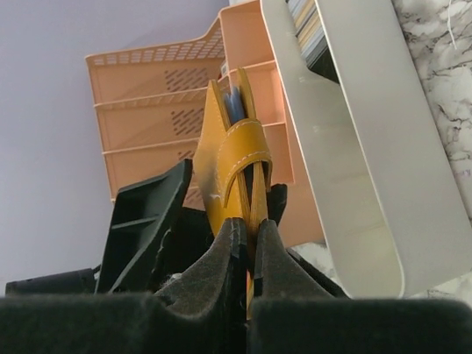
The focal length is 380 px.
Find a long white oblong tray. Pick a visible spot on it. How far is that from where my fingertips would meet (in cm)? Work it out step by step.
Where the fingertips would meet: at (255, 225), depth ≈ 14.9 cm
Long white oblong tray: at (389, 203), depth ≈ 27.0 cm
Forward = object depth − fingertip depth = 27.0 − 14.9 = 12.1 cm
Right of the fingertips ≈ 9.1 cm
Down from the fingertips ≈ 0.0 cm
Distance = √(forward² + right² + down²) = √(12.1² + 9.1² + 0.0²) = 15.1 cm
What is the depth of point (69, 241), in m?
0.751
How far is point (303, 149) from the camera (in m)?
0.372
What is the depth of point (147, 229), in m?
0.212
